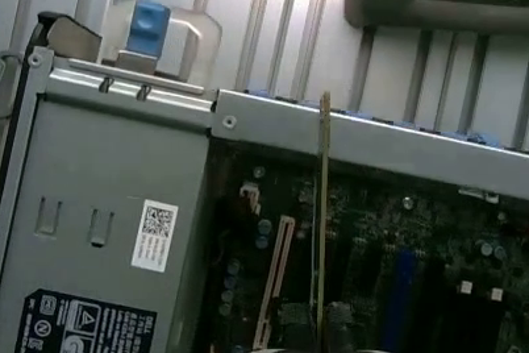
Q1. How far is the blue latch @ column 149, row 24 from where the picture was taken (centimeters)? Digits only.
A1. 19.9

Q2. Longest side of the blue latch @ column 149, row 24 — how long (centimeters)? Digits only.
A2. 2.1

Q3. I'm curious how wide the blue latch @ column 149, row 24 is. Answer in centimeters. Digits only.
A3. 1.4

